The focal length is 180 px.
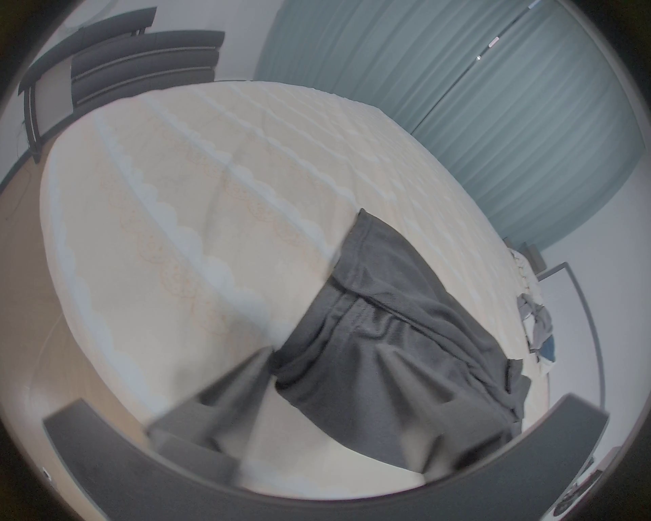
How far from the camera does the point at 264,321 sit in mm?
96

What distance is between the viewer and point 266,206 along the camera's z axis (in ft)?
0.447

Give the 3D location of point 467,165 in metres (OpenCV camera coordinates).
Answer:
(1.142, -0.766, 1.055)

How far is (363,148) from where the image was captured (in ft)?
1.002

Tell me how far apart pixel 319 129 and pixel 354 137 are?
9.1cm

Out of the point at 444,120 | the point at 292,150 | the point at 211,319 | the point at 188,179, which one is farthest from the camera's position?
the point at 444,120

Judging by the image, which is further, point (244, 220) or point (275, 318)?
point (244, 220)

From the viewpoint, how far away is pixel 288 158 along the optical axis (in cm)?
18.3

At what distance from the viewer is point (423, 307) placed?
162mm

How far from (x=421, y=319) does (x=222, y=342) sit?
0.543 ft

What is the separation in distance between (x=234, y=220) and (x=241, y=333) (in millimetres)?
78

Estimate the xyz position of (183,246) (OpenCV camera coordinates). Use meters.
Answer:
(-0.087, -0.009, 0.091)

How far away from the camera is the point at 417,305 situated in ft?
0.522

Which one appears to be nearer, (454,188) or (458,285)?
(458,285)

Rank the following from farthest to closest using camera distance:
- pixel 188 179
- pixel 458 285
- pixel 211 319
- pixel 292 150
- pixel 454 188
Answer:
pixel 454 188, pixel 458 285, pixel 292 150, pixel 188 179, pixel 211 319

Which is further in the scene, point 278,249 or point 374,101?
point 374,101

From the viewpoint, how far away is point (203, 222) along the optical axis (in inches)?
4.11

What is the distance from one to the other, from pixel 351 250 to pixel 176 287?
0.130m

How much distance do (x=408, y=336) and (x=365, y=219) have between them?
0.406ft

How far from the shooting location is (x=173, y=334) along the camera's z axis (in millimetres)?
68

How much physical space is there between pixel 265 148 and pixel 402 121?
148.8 centimetres

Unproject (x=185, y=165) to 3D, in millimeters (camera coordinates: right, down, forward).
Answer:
(-120, -82, 116)

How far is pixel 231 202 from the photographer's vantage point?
0.122 m
